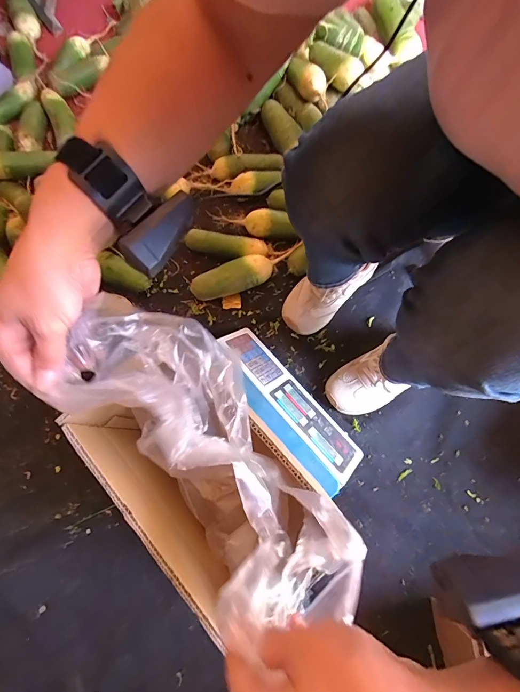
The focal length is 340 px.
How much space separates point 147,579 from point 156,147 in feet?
2.233

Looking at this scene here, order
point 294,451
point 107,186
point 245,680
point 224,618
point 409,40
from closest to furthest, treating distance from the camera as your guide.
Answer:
point 245,680 < point 224,618 < point 107,186 < point 294,451 < point 409,40

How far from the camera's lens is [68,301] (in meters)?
0.254

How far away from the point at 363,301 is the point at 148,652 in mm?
762

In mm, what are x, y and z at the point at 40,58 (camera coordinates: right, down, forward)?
(-580, -760, 902)

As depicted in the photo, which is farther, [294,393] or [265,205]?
[265,205]

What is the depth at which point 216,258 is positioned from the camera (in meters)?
0.711

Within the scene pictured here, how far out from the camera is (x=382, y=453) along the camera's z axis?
0.657m

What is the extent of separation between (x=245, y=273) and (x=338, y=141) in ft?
1.346

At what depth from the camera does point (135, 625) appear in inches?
23.36

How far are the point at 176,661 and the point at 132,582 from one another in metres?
0.145

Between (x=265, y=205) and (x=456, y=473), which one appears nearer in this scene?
(x=456, y=473)

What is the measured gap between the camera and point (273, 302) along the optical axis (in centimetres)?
74.1

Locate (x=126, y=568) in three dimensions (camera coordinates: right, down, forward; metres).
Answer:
(-0.241, 0.403, 0.619)

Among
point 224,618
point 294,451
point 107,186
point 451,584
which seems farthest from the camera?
point 451,584

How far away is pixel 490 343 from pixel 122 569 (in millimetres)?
691

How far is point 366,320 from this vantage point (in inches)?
28.65

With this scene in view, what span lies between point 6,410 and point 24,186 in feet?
1.694

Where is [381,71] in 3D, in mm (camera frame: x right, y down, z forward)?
(287, -648, 805)

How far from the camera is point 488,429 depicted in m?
0.671

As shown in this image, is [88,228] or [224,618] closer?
[224,618]

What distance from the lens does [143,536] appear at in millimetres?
299

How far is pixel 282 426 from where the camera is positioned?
1.855 feet
